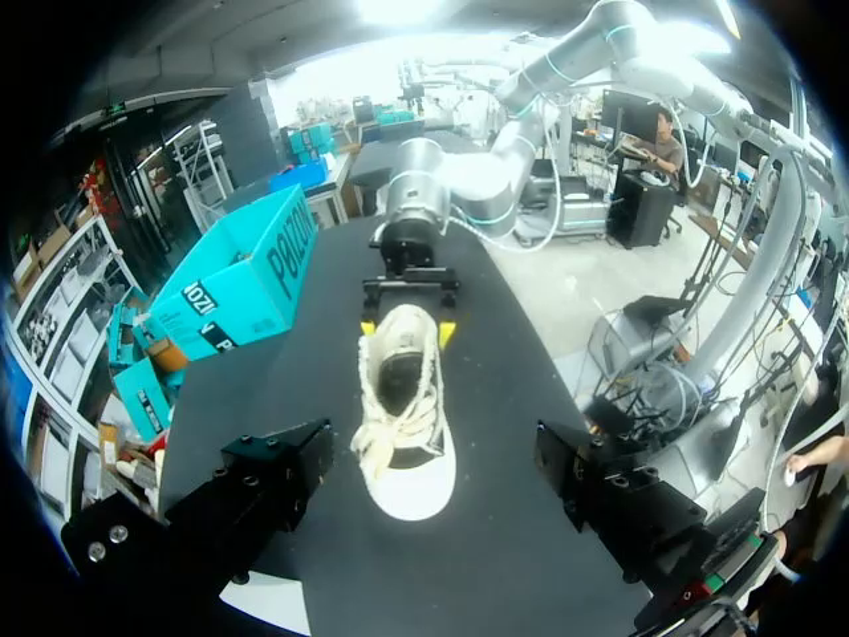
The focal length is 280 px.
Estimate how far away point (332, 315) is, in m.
0.468
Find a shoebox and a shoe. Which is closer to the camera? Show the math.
Shoebox: pixel (231, 295), depth ≈ 36.7 cm
Shoe: pixel (402, 443), depth ≈ 23.5 cm
Comparison: 23.5 < 36.7
Closer to the camera: shoe
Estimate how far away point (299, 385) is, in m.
0.375
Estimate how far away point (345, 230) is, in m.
0.698
